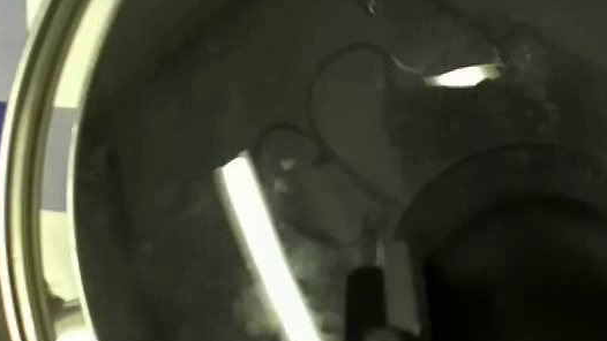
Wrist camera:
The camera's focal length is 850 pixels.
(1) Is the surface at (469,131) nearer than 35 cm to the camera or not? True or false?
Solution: True
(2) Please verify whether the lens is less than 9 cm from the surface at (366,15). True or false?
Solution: False
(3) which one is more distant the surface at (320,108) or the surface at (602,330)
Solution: surface at (320,108)
